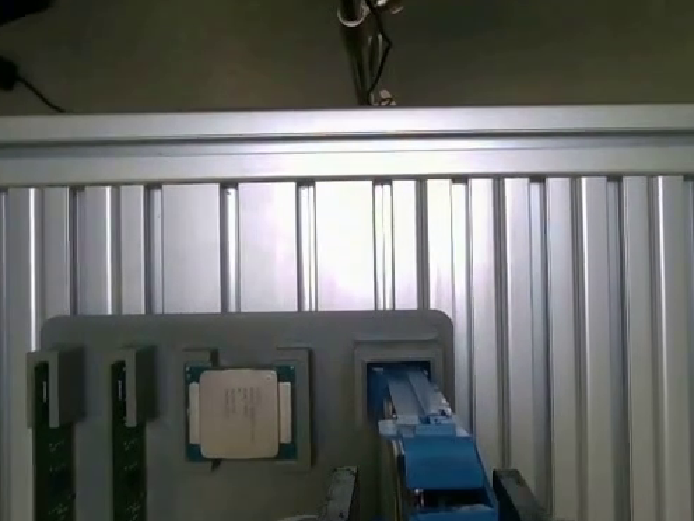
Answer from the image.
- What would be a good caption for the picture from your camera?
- A grey holder with computer parts and a blue connector sits on a ridged metal surface.
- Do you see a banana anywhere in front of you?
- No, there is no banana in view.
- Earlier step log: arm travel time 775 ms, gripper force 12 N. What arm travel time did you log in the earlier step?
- 775 ms
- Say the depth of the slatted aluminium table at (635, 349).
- 27.0 cm.
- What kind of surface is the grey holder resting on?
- It is resting on a silver, slotted metal surface.
